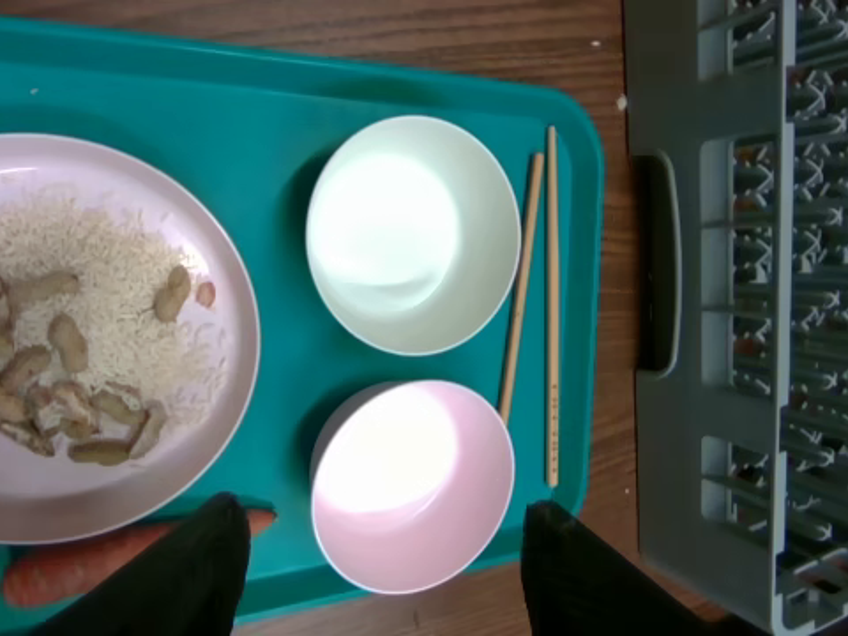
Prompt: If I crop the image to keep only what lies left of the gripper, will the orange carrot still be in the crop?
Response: yes

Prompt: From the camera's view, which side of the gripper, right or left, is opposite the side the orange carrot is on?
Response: right

